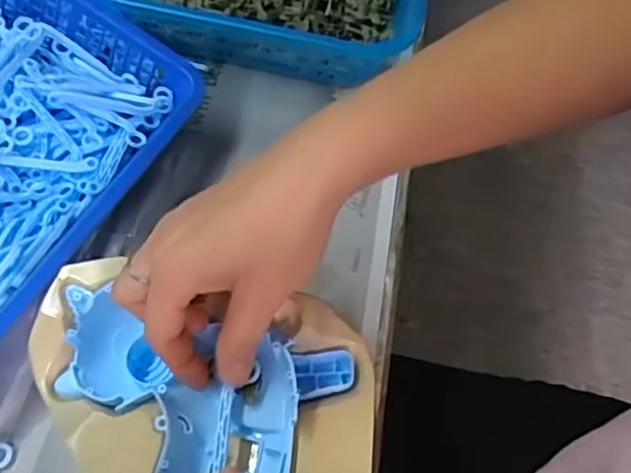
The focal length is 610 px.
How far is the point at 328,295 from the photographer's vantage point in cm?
39.8

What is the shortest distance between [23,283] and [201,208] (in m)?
0.128

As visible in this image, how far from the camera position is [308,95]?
1.595 feet

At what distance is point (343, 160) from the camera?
0.268m

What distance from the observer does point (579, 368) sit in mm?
1146

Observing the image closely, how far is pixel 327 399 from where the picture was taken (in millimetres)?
325

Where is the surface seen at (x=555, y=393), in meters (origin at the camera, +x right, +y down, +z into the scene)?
(0.193, 0.127, 0.514)

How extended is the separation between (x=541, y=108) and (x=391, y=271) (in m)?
0.146

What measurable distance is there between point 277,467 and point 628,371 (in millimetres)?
1025

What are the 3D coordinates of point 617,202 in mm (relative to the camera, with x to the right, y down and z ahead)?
(612, -69, 1308)

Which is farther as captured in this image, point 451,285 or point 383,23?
point 451,285

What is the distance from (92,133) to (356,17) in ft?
0.738

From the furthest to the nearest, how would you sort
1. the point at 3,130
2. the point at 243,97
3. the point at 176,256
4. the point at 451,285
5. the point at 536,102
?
the point at 451,285 → the point at 243,97 → the point at 3,130 → the point at 536,102 → the point at 176,256

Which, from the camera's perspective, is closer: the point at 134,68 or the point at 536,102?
the point at 536,102

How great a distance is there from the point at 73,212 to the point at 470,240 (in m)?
0.952

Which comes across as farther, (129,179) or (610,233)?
(610,233)

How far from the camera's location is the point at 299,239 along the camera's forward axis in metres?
0.273

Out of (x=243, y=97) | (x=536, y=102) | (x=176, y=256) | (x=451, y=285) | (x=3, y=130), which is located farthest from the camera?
(x=451, y=285)

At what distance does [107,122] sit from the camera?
0.413 meters

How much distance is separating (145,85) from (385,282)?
212 millimetres

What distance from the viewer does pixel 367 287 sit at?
403 mm

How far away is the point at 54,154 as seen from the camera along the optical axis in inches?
15.84

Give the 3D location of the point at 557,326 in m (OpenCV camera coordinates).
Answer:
(0.447, 0.168, 1.186)
